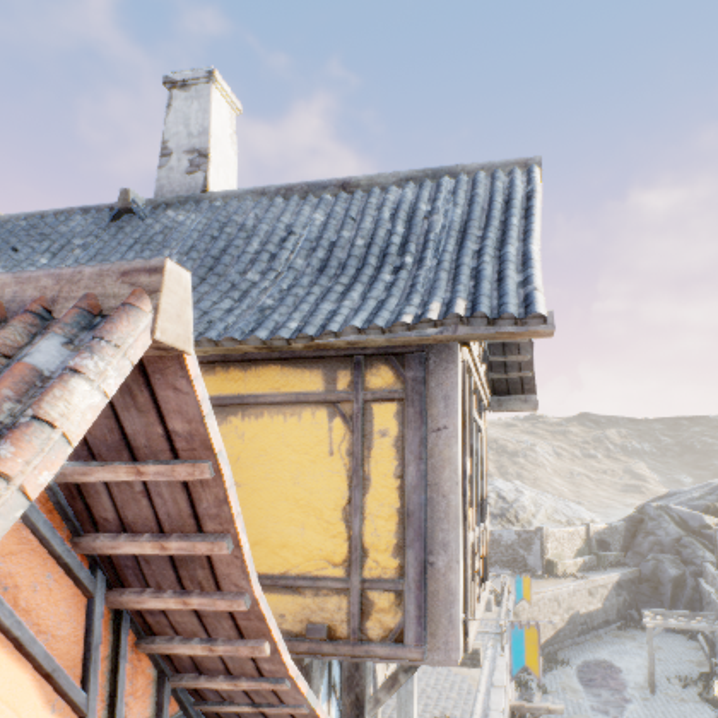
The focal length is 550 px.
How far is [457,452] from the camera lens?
5071 mm

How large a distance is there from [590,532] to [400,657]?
126ft

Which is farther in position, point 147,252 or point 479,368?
point 147,252

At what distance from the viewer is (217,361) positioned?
5.92m

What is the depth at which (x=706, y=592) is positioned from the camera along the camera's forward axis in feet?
91.1

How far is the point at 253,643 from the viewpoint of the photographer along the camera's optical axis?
3.08 m

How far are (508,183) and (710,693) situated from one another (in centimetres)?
2551

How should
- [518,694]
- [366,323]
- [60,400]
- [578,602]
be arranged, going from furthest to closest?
[578,602], [518,694], [366,323], [60,400]

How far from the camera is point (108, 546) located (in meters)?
2.87

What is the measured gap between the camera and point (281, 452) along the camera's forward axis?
18.2 feet

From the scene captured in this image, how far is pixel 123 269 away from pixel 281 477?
3.57 meters

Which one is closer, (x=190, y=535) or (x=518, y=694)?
(x=190, y=535)

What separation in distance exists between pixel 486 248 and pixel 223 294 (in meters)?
3.00

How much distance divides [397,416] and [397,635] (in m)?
2.05

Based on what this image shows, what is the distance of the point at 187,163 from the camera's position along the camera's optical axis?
31.2 ft

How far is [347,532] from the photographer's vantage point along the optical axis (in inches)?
203

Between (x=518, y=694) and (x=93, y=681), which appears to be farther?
(x=518, y=694)

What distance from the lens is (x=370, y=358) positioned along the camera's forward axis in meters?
5.51

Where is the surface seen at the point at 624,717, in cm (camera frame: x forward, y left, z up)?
(1898, -1043, -1404)

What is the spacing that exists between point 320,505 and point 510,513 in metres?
40.7

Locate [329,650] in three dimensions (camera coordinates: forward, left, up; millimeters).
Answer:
(4884, 274, -2735)

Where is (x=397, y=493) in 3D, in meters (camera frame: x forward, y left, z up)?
(5.10, -0.38, -1.29)

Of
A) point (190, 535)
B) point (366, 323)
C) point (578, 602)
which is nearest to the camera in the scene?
point (190, 535)
